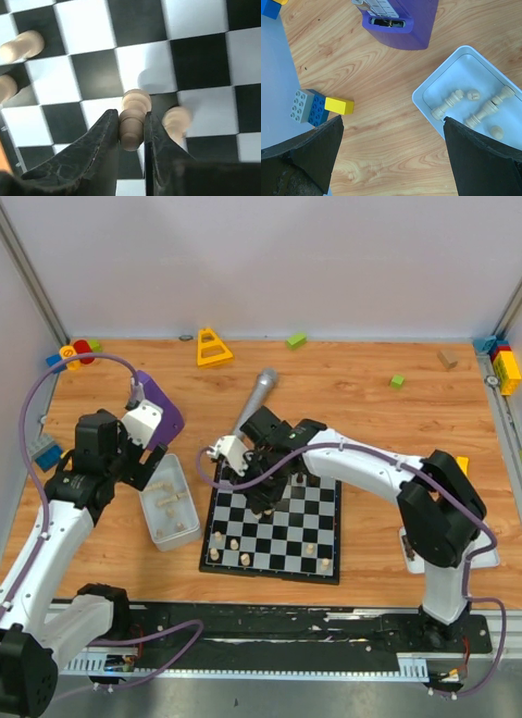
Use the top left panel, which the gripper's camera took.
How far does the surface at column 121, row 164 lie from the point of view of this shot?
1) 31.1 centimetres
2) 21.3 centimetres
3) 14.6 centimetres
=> 2
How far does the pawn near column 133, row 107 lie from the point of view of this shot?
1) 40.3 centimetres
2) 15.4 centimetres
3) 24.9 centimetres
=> 2
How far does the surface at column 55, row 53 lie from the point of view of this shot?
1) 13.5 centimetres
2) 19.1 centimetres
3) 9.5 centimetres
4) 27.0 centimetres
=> 2
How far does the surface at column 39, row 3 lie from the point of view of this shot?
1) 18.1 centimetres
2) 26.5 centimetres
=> 1
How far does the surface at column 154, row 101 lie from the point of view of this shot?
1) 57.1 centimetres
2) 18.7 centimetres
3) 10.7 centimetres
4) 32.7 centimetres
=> 2
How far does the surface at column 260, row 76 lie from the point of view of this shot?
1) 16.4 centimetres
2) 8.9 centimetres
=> 1
